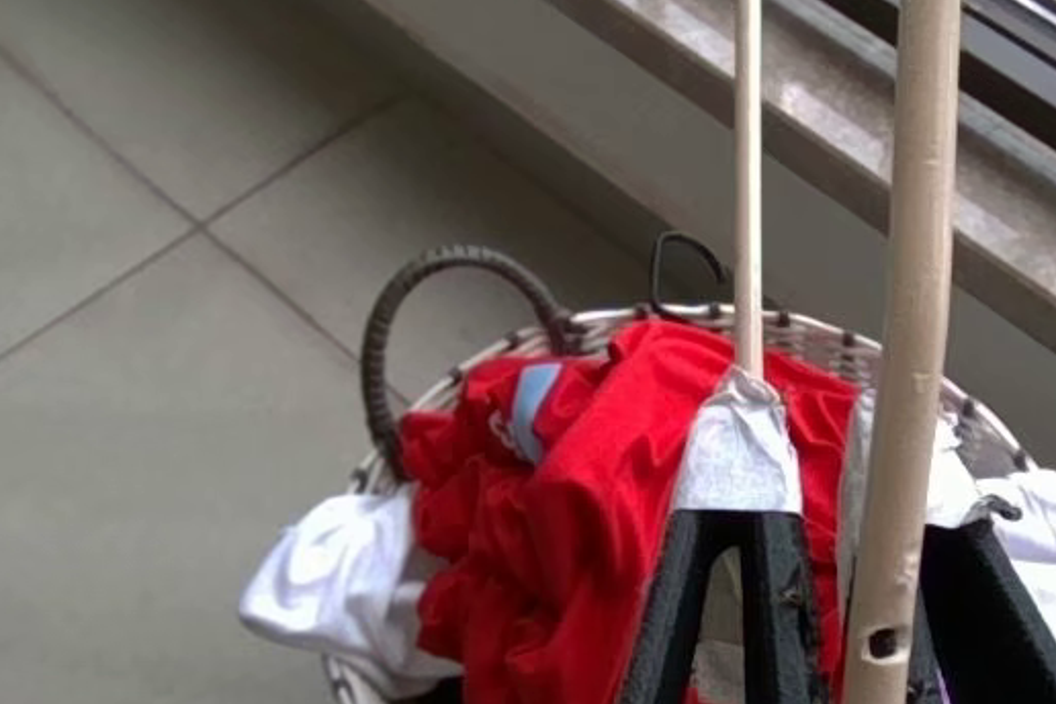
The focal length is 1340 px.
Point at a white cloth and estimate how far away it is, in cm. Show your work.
Position in the image: (338, 584)
Opposite edges: (245, 621), (422, 586)
Size in the image = sqrt((422 - 245)^2 + (621 - 586)^2) = 180 px
Real size: about 8.3 cm
Distance = focal length * real size / size in the image = 1340 * 8.3 / 180 = 61.8 cm
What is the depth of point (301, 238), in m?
1.17
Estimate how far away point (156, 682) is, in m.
0.96
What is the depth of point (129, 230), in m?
1.16
